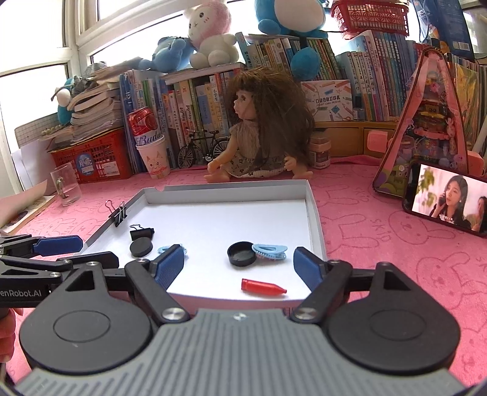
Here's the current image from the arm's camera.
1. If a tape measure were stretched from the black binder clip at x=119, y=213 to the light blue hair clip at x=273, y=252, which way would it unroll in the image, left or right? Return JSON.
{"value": "right"}
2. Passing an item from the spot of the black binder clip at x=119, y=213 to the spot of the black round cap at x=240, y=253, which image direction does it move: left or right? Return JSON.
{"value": "right"}
